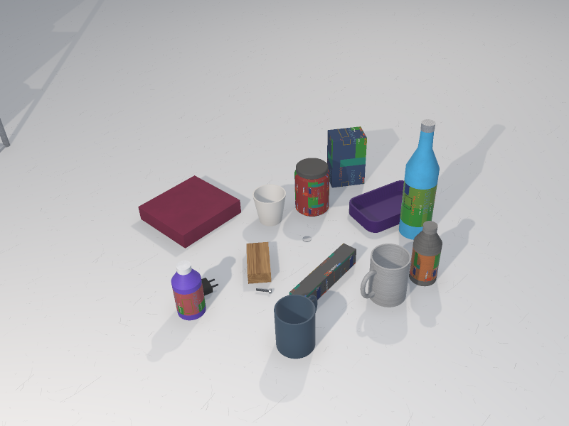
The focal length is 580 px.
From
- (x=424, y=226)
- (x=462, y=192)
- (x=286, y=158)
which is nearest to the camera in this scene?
(x=424, y=226)

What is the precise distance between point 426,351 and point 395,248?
0.728ft

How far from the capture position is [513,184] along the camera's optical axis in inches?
62.02

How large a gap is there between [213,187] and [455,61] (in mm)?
1236

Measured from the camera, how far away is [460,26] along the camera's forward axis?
8.385 feet

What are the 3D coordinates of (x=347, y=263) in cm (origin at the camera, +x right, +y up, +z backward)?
(14.3, -11.4, -130.3)

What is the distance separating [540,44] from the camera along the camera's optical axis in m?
2.362

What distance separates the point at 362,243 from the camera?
139.9 centimetres

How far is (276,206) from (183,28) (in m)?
1.566

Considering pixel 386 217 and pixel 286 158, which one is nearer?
pixel 386 217

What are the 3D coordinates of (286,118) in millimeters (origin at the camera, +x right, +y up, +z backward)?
(6, 315, -1920)

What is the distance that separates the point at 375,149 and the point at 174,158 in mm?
608

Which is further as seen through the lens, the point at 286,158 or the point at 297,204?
the point at 286,158

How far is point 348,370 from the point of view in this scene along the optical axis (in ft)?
3.615

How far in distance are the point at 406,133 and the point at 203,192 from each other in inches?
27.49

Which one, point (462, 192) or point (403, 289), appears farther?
point (462, 192)

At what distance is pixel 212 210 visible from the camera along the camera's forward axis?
1455 mm

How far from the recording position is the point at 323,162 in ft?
4.759

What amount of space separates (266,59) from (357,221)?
1.113 m

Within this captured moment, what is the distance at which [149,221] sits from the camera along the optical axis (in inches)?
57.96

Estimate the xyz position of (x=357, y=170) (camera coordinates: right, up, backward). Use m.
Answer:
(0.199, 0.115, -1.569)

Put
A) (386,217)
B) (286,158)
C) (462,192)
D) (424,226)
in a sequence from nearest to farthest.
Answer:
(424,226) → (386,217) → (462,192) → (286,158)

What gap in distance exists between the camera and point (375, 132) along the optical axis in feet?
5.998
